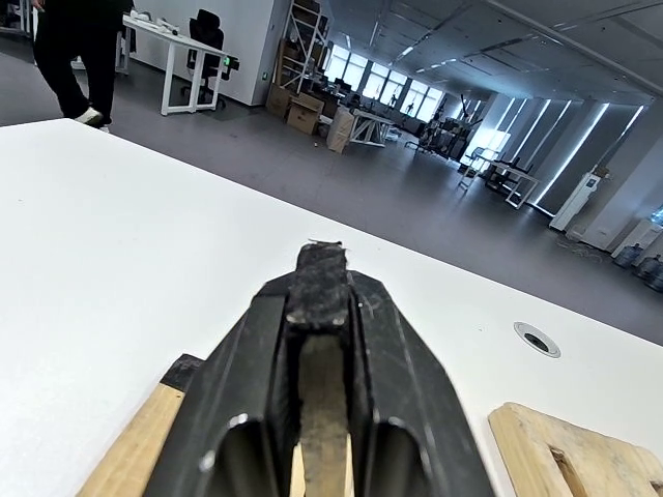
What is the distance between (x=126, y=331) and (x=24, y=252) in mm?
108

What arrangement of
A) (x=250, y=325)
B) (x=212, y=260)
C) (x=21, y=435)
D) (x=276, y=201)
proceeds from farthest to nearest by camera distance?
(x=276, y=201), (x=212, y=260), (x=21, y=435), (x=250, y=325)

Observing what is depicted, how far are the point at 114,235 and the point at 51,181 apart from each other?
10.6 cm

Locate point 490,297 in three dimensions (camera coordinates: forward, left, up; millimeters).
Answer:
(454, -229, -48)

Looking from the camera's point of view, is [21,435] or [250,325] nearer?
[250,325]

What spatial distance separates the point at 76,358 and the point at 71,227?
14.4cm

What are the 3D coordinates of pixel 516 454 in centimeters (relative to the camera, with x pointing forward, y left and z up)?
(21.6, -12.7, -13.0)

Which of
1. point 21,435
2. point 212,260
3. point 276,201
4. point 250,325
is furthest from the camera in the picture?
point 276,201

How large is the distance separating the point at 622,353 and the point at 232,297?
55.2 centimetres

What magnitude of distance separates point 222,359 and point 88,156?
0.43 m

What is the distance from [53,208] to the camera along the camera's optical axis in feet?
0.91

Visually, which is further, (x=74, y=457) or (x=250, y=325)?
(x=74, y=457)

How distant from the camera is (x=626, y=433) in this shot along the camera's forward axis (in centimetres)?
30.4

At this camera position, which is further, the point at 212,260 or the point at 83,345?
the point at 212,260

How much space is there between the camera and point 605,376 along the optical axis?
0.39 metres

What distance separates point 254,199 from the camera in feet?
1.44

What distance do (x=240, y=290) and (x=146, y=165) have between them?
0.26 metres

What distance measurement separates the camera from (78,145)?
0.39m

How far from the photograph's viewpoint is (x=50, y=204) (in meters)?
0.28

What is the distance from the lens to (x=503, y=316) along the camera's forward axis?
418 mm

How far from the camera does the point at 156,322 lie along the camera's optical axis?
218 mm

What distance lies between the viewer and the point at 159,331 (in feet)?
0.70

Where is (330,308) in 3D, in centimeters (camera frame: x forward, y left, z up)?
(6.6, 0.0, -0.9)
